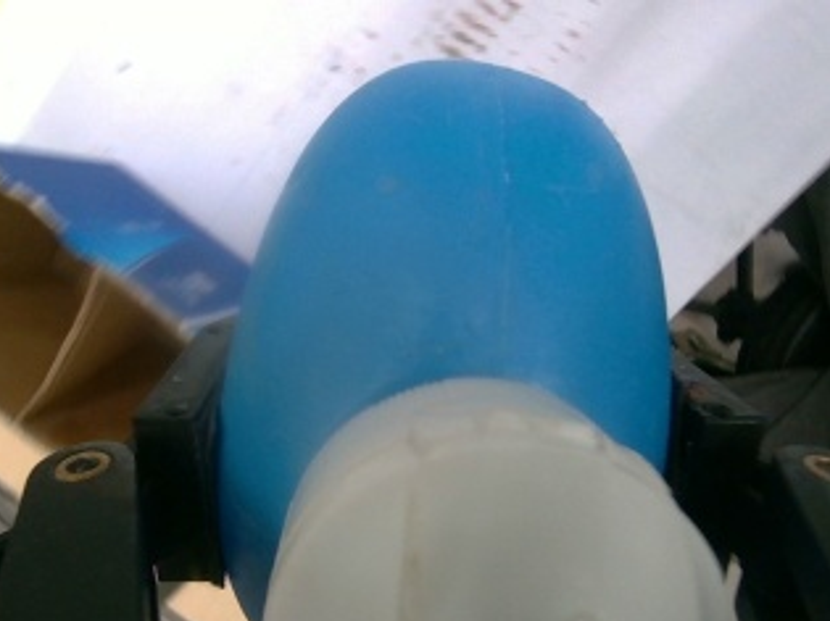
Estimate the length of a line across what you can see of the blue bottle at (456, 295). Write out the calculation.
Real size ~ 6.8 cm
Opposite edges: (224, 385), (649, 221)
Apparent size = sqrt((649 - 224)**2 + (385 - 221)**2) = 456 px
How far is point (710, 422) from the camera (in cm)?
7.5
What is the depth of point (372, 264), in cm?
7.5
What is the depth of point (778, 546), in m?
0.064
